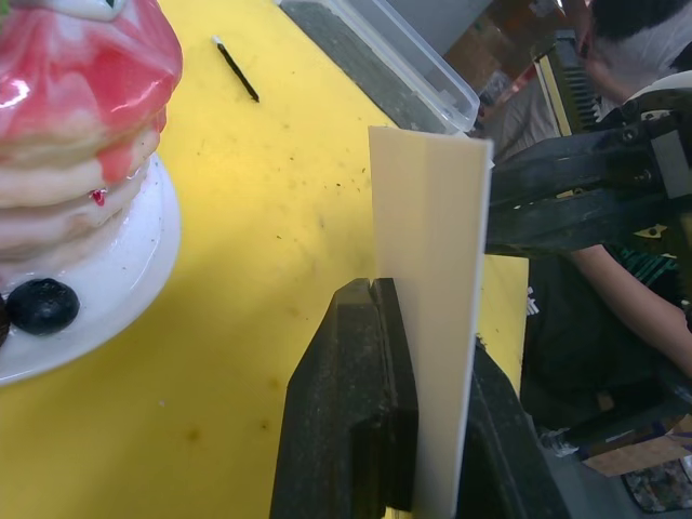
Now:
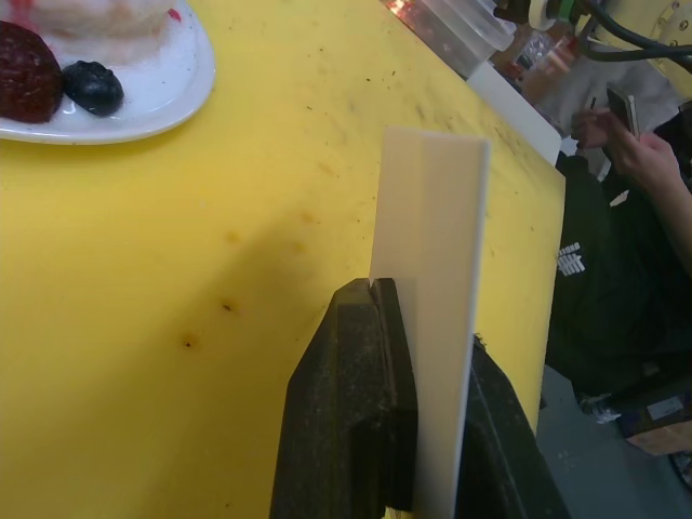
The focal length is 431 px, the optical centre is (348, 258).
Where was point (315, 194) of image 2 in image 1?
[284, 352]
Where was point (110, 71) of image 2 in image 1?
[65, 284]
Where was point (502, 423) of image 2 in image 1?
on the gripper
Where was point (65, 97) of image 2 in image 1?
[11, 330]
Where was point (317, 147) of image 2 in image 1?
[286, 288]
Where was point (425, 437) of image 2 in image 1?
on the gripper
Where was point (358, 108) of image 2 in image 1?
[328, 223]
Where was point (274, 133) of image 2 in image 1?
[242, 282]
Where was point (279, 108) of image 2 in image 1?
[247, 247]
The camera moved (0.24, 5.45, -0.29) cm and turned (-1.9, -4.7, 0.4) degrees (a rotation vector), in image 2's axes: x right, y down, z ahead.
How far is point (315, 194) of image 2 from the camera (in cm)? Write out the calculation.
Match in image 1: (284, 352)
Lens distortion: small
Without the rotation = (284, 352) rotated by (1.9, 4.7, -0.4) degrees = (321, 337)
Disparity in y = 337 − 194 = 143 px
Pixels from centre = 337 − 258 = 79 px
Depth = (focal length × move down − pixels from centre × move ahead) / disparity = (431 × 5.45 − 79 × (-0.29)) / 143 = (2348.95 − (-22.91)) / 143 = 2371.86 / 143 = 16.6 cm
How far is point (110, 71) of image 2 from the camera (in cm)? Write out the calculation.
Match in image 1: (65, 284)
Lens distortion: small
Without the rotation = (65, 284) rotated by (1.9, 4.7, -0.4) degrees = (114, 271)
Disparity in y = 271 − 71 = 200 px
Pixels from centre = 271 − 258 = 13 px
Depth = (focal length × move down − pixels from centre × move ahead) / disparity = (431 × 5.45 − 13 × (-0.29)) / 200 = (2348.95 − (-3.77)) / 200 = 2352.72 / 200 = 11.8 cm
